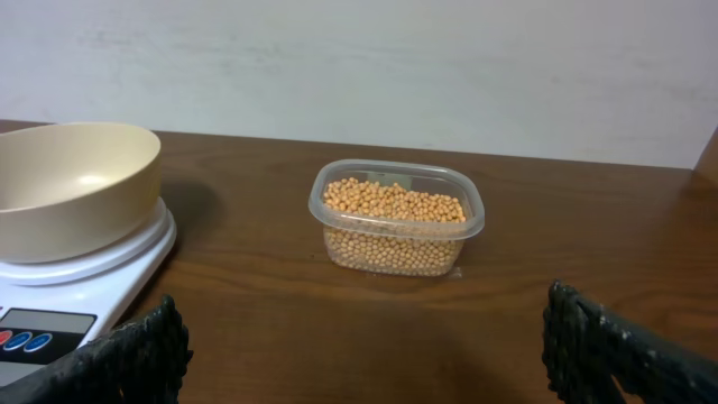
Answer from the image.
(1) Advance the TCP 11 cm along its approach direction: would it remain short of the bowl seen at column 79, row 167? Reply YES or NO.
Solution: YES
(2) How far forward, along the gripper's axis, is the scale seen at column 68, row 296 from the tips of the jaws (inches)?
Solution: 5.9 in
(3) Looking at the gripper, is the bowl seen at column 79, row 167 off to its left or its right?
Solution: left
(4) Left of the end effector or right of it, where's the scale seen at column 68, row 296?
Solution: left
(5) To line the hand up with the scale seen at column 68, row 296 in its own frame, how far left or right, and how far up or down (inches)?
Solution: left 8.8 in, down 4.5 in
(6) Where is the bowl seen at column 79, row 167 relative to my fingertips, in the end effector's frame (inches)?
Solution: left 11.2 in, down 2.1 in, forward 10.9 in
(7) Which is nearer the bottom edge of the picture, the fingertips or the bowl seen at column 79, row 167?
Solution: the fingertips
